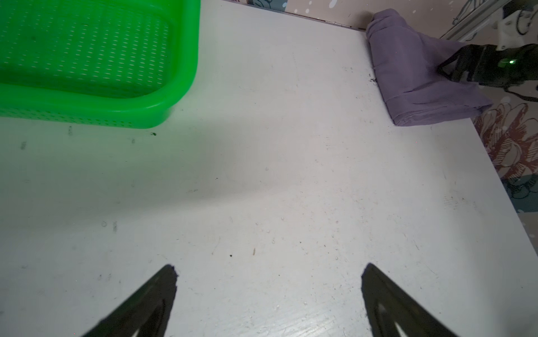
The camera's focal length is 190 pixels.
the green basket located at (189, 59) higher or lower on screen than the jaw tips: higher
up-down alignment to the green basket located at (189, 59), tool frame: 9.1 centimeters up
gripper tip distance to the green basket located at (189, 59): 18.7 centimeters
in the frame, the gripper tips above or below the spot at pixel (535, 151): below
